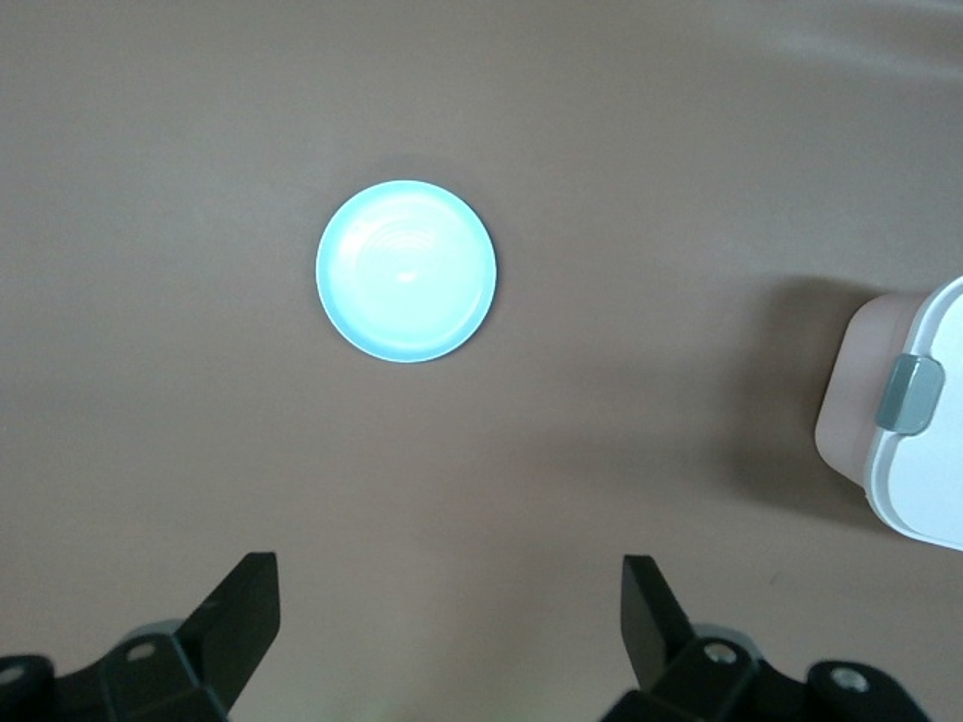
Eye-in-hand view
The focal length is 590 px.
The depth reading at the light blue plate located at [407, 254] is 0.604 meters.
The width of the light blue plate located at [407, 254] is 0.184 meters.
